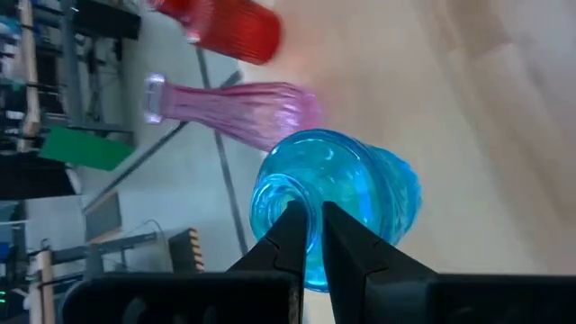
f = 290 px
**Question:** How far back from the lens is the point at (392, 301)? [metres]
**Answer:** Around 0.047 m.

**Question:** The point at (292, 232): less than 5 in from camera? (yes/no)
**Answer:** Yes.

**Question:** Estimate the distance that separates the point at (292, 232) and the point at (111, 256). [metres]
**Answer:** Around 3.289 m.

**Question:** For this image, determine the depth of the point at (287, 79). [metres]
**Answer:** Around 0.306 m.

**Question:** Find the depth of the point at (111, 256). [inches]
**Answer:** Around 108.6 in.

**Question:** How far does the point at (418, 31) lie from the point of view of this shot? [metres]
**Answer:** Around 0.218 m.

